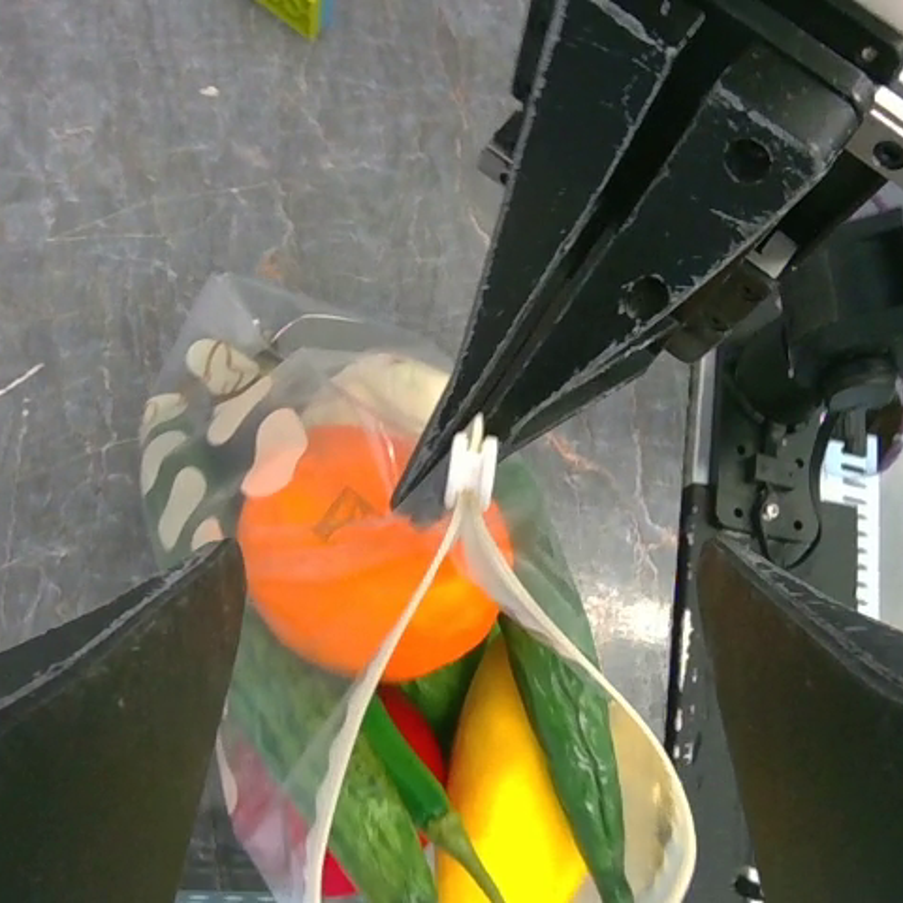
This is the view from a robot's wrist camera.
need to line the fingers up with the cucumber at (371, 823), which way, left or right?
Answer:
Left.
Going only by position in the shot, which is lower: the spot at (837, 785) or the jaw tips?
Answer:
The spot at (837, 785).
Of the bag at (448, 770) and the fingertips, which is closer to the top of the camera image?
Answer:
The fingertips.
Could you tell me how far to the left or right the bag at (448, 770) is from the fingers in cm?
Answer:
Left: 0.8 cm.
